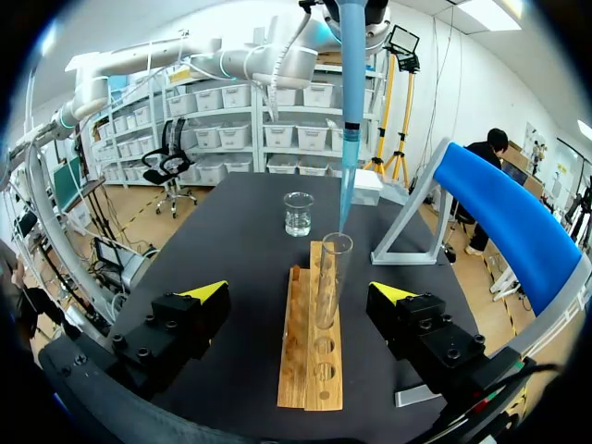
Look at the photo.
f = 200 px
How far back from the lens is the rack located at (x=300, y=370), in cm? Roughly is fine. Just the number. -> 20
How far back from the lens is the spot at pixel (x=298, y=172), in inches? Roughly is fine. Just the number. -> 82
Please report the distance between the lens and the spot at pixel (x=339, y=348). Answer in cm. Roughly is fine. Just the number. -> 17
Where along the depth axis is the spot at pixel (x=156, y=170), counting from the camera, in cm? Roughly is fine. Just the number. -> 153
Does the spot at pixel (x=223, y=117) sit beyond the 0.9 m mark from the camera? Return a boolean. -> True
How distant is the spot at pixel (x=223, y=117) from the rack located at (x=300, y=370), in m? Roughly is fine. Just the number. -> 2.52
